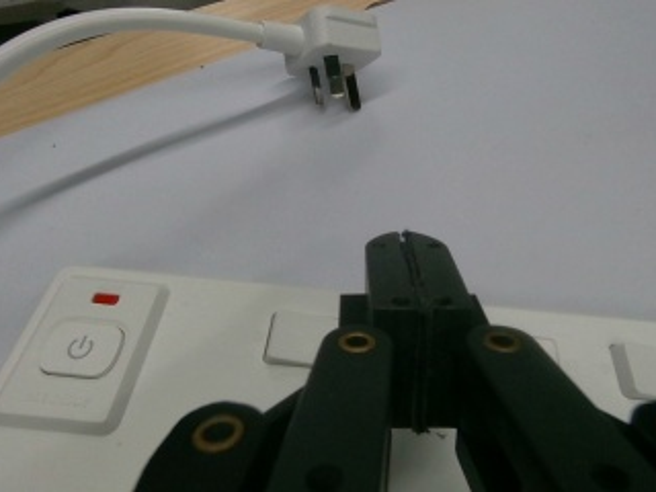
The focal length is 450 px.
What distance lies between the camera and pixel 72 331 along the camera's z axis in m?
0.113

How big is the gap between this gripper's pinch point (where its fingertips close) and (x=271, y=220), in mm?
70

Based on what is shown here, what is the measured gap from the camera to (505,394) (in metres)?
0.059

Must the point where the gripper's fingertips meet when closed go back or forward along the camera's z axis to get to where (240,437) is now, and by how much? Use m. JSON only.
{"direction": "back", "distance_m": 0.055}

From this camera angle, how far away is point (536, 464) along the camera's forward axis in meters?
0.050

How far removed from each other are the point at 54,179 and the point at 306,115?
10.5cm

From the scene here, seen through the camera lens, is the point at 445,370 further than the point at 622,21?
No

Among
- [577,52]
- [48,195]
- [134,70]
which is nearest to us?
[48,195]

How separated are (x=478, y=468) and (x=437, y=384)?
0.050 feet

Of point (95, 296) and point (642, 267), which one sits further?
point (642, 267)

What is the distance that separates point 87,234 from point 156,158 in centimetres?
4.2

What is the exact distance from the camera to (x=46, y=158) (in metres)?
0.188

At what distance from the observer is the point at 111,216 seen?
0.170 meters

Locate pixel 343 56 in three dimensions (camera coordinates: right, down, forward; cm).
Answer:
(0.7, -8.1, 19.0)

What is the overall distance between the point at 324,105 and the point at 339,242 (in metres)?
0.079

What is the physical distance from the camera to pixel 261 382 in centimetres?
10.7

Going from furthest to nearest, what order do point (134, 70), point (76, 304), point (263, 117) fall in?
point (134, 70), point (263, 117), point (76, 304)

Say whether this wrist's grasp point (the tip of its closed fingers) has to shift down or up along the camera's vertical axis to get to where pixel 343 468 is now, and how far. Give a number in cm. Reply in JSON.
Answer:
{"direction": "down", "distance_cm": 1.7}

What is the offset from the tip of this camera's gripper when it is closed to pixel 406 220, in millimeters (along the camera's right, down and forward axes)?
(13, -17, 55)

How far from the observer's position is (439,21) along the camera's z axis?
0.830ft

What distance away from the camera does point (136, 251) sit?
0.526 ft

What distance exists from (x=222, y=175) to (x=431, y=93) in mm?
108

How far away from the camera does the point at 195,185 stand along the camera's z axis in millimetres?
179

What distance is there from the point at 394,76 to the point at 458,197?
0.083 meters

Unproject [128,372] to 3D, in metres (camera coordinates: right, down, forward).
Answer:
(-0.047, 0.030, 0.108)

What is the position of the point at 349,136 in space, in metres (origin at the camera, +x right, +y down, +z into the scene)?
(0.010, -0.048, 0.196)
